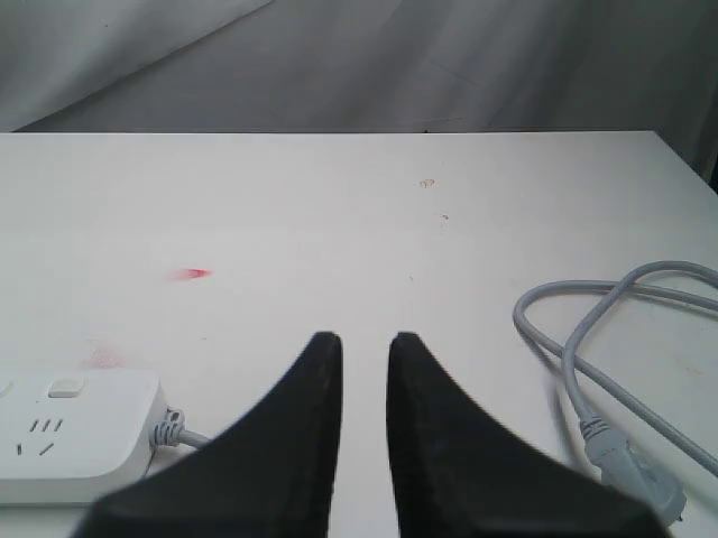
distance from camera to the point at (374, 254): 46.0 cm.
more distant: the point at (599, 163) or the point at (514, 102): The point at (514, 102).
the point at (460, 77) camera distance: 93.5 cm.
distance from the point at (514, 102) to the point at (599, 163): 38.7 cm.
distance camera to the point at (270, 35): 90.9 cm.
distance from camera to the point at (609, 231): 48.1 cm.
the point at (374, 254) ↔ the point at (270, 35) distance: 59.1 cm.
